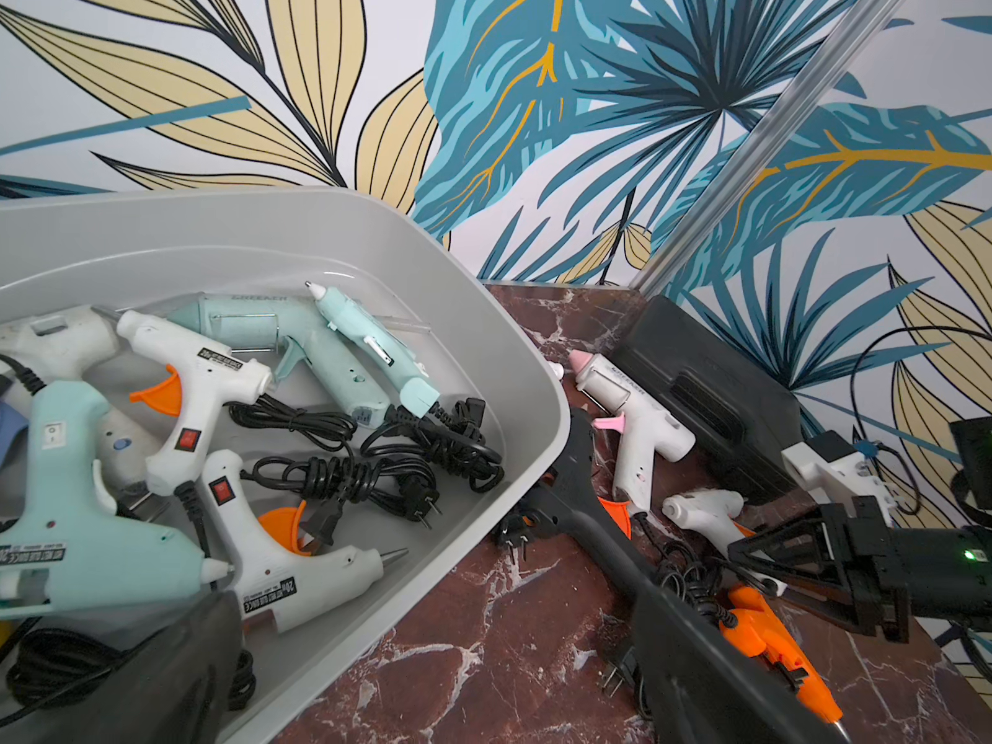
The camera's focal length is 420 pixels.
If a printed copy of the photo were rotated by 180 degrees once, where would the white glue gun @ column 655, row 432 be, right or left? left
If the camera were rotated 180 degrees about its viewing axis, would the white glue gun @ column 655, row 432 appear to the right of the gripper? no
